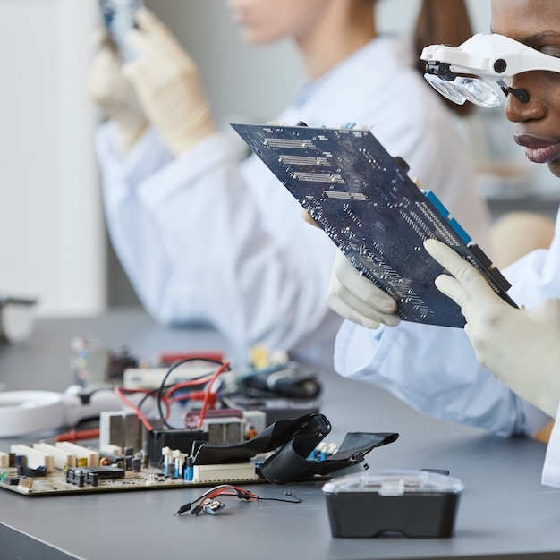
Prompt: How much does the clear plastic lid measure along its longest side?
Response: approximately 0.1 m

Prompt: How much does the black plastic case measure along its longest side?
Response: approximately 0.1 m

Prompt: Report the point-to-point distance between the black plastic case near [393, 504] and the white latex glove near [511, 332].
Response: approximately 0.2 m

